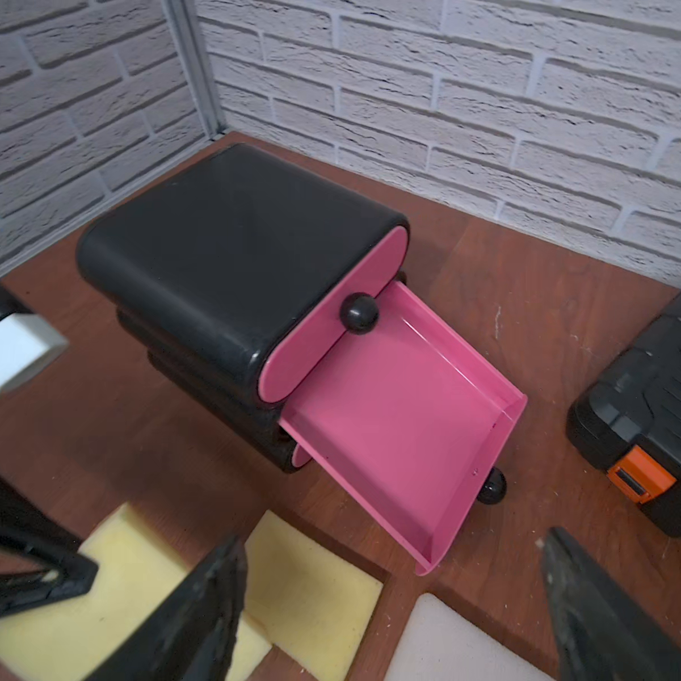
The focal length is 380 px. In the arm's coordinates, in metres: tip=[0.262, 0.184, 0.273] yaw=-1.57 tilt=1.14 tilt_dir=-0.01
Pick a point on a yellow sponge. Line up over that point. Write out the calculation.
Yellow sponge: at (311, 597)
Where the gripper would land: (388, 629)
Gap right in the image ≈ -0.061 m
Gap up in the image ≈ 0.017 m
Image right, in the arm's axes = (cos(yaw), sin(yaw)) = (cos(-1.57), sin(-1.57)) = (0.001, -1.000)
Image up, in the arm's axes = (-sin(yaw), cos(yaw)) = (1.000, 0.001)
Move = gap right × image right + gap up × image up = -0.061 × (0.001, -1.000) + 0.017 × (1.000, 0.001) = (0.017, 0.061) m
Target = tip + move = (0.262, 0.184) + (0.017, 0.061) = (0.279, 0.245) m
Distance to move = √(0.017² + 0.061²) = 0.063 m
Already lined up (within 0.02 m)? 0.063 ≥ 0.02, so no
